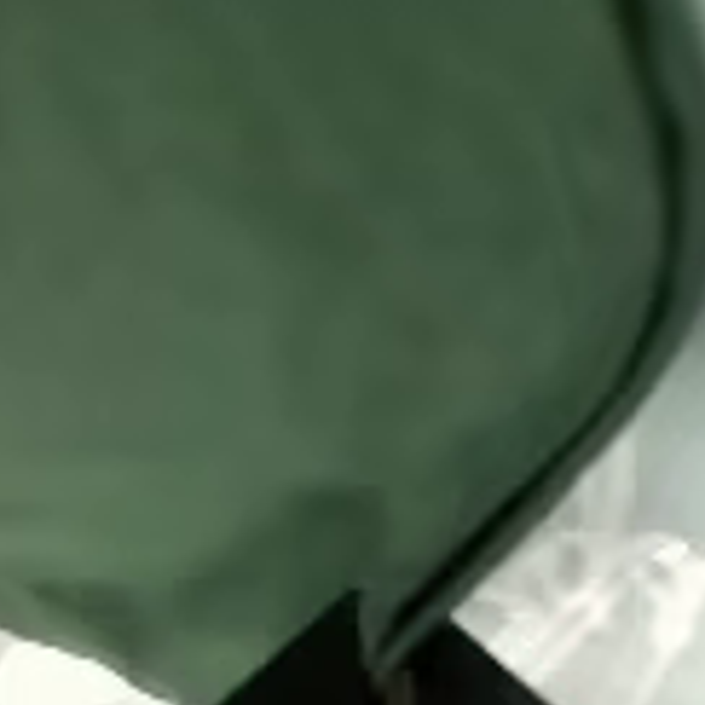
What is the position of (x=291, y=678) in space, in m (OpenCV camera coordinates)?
(-0.007, 0.039, 0.157)

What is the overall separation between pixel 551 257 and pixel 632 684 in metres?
0.09

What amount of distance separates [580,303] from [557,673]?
0.08m

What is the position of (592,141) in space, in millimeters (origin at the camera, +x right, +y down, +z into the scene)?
(31, -27, 171)

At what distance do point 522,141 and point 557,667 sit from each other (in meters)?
0.10

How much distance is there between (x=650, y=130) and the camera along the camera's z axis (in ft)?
0.54

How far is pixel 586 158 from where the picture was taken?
173mm

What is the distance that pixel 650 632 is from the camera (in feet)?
0.71

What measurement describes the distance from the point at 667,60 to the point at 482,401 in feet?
0.22

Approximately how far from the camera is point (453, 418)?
0.21 m

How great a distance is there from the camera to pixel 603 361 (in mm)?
189

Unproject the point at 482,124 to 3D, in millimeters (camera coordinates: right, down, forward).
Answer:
(18, -31, 179)

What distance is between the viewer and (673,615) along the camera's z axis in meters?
0.21

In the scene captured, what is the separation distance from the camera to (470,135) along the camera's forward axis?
181 mm

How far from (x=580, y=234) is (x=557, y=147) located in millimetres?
13

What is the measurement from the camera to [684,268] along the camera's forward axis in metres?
0.17

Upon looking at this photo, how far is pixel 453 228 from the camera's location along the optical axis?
19.2 cm

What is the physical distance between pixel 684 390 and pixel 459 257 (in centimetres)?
3.8
